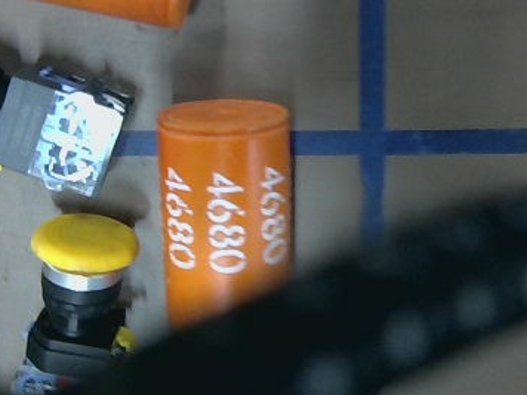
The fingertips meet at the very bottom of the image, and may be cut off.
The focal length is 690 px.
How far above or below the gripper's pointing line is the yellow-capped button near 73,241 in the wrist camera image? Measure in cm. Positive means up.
1.2
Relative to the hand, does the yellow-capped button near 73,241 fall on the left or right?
left
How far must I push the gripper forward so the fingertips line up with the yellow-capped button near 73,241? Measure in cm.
8.9
